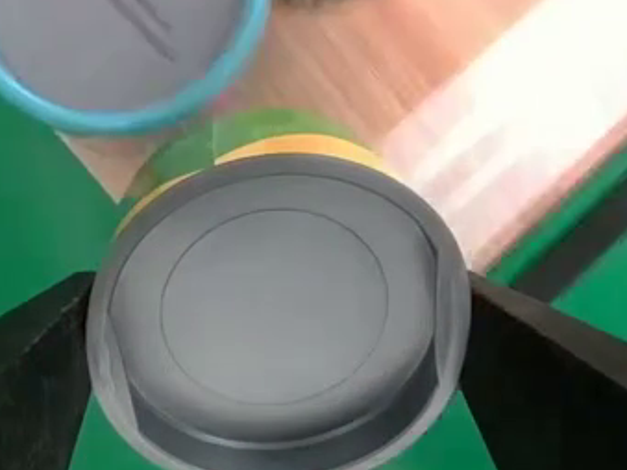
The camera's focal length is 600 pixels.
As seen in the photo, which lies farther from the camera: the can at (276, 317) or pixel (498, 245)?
The more distant is pixel (498, 245).

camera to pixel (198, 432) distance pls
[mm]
About 104 mm from the camera.

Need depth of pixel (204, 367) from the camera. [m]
Approximately 0.101 m.

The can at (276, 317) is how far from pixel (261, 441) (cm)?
It comes to 2.4 cm.

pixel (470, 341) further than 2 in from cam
yep

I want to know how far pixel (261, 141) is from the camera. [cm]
Depth: 9.7 cm.

